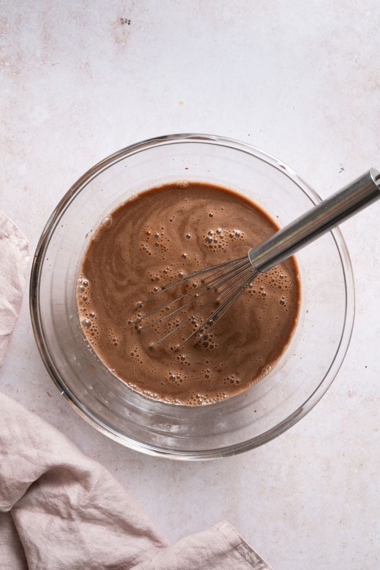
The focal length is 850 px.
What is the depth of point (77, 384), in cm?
60.3
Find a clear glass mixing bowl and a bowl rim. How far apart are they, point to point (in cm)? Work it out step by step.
Clear glass mixing bowl: pixel (230, 413), depth ≈ 61.2 cm
Bowl rim: pixel (61, 379), depth ≈ 58.9 cm
Offset across the image ≈ 12.2 cm
Depth offset = 61.2 - 58.9 = 2.3 cm
Distance = √(offset across the image² + depth offset²) = √(12.2² + 2.3²) = 12.4 cm
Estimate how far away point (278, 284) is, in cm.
60.7
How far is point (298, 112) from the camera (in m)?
0.637
